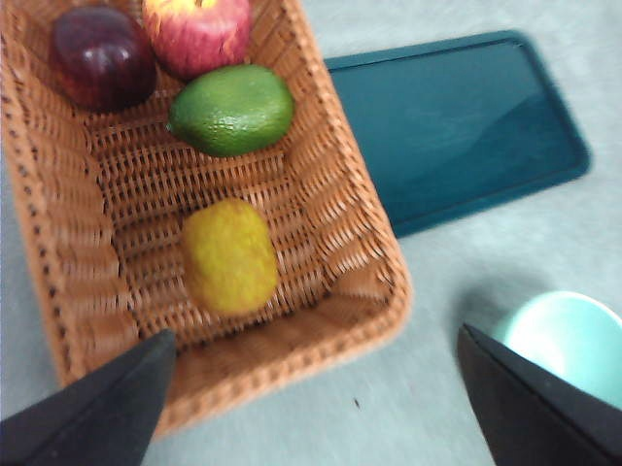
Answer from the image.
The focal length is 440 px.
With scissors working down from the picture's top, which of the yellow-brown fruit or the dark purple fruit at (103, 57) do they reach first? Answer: the dark purple fruit
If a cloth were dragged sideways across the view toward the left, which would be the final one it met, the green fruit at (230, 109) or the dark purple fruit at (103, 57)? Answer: the dark purple fruit
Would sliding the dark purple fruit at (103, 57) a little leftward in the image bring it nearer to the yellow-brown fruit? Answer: no
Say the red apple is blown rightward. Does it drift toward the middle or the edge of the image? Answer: the middle
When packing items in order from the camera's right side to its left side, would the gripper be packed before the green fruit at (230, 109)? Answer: yes
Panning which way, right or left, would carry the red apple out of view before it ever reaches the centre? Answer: right
